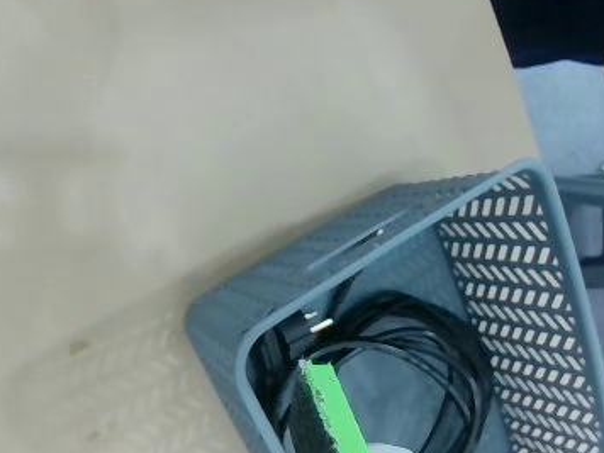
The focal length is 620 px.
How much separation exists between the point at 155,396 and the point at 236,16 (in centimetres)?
25.0

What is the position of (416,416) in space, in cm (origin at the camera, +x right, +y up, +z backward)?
(8.3, -13.8, -42.9)

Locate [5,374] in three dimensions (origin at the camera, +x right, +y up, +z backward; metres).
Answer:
(-0.199, -0.100, -0.378)

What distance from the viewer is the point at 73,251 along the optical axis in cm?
38.1

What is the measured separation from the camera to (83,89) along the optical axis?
0.382 metres

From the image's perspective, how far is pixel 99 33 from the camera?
38.2 centimetres

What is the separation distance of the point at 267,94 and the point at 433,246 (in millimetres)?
163

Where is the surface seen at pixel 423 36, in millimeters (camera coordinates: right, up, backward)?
(78, 123, -382)

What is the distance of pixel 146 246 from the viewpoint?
381 mm

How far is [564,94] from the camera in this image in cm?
164.1

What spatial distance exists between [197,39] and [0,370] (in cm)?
25.7

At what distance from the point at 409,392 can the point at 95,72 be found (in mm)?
309

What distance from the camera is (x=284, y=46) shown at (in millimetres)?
382

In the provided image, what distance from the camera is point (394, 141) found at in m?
0.381

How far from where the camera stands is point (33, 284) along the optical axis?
38.0 centimetres

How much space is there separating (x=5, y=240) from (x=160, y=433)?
16.3cm

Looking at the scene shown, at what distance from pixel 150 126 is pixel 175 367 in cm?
15.3

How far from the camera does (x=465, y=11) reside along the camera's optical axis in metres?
0.383
